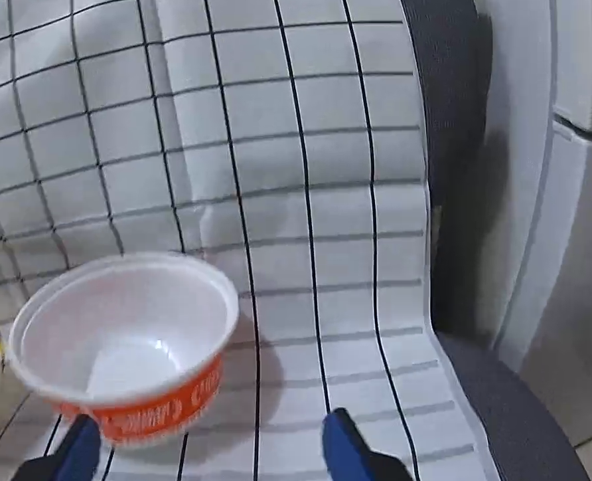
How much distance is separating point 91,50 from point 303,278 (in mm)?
226

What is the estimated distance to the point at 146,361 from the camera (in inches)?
11.57

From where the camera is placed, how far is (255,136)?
0.891ft

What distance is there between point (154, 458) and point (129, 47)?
0.272 m

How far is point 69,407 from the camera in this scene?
0.176m

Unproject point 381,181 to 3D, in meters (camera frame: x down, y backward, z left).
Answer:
(-0.043, -0.290, -0.062)

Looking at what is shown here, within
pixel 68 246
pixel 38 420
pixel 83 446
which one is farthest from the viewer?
pixel 68 246

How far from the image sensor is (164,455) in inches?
8.55

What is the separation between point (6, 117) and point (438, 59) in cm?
31.0

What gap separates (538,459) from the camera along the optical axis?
19.8cm

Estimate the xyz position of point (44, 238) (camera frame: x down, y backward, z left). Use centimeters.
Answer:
(-0.8, -26.9, 18.8)

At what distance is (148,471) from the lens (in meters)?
0.205

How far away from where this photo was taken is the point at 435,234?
1.042ft

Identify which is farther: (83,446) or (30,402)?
(30,402)

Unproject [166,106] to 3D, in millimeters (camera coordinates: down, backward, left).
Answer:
(-93, -258, 82)

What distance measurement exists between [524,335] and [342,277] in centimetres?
25.0

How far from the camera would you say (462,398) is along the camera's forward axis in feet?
0.816

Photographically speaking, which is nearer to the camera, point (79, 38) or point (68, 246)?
point (79, 38)

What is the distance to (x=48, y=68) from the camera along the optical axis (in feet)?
0.750

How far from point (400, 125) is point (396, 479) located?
248mm

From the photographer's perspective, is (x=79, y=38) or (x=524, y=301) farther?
(x=524, y=301)

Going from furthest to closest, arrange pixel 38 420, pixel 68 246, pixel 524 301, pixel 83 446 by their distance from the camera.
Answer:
pixel 524 301 → pixel 68 246 → pixel 38 420 → pixel 83 446

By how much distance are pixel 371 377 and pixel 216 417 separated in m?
0.113
